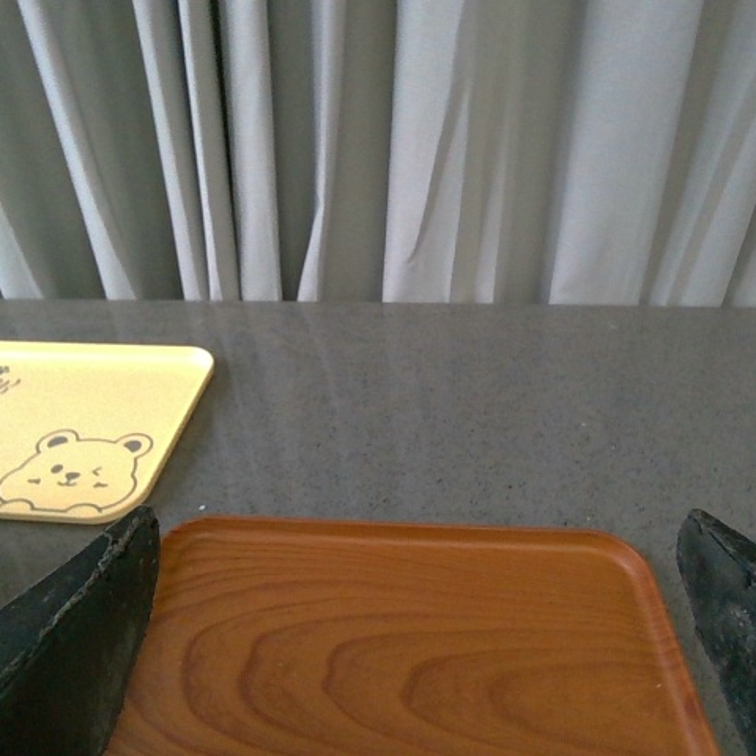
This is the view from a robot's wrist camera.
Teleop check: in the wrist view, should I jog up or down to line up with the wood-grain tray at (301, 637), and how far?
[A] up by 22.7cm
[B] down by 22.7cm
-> B
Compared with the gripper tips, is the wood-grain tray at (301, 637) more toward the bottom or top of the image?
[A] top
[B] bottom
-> B
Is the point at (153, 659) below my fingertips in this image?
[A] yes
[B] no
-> A
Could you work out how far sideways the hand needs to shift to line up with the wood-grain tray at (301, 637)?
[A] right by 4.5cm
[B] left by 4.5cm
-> B
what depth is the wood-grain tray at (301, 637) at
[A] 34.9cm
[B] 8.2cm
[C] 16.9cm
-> A
